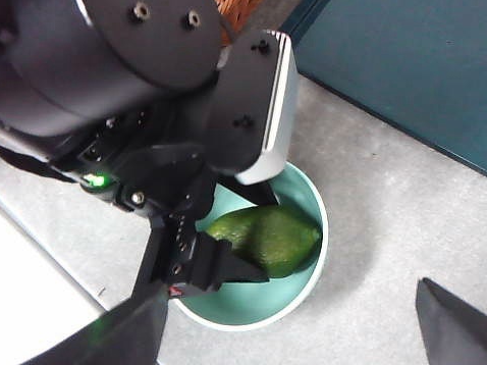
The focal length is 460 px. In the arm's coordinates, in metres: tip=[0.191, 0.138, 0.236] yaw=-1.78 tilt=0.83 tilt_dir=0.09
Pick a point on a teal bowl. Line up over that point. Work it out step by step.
Teal bowl: at (244, 307)
Going straight down, the gripper lands at: (384, 351)
Error right in the picture ≈ -0.092 m
Error up in the picture ≈ 0.027 m
Picture right, in the arm's axes = (cos(yaw), sin(yaw)) = (cos(-1.78), sin(-1.78)) = (-0.208, -0.978)
Picture up, in the arm's axes = (-sin(yaw), cos(yaw)) = (0.978, -0.208)
Move = error right × picture right + error up × picture up = -0.092 × (-0.208, -0.978) + 0.027 × (0.978, -0.208) = (0.046, 0.084) m
Goal = tip + move = (0.191, 0.138) + (0.046, 0.084) = (0.237, 0.222) m
Length of the move = √(0.046² + 0.084²) = 0.096 m
Lined up before moving (within 0.02 m)? 0.096 ≥ 0.02, so no
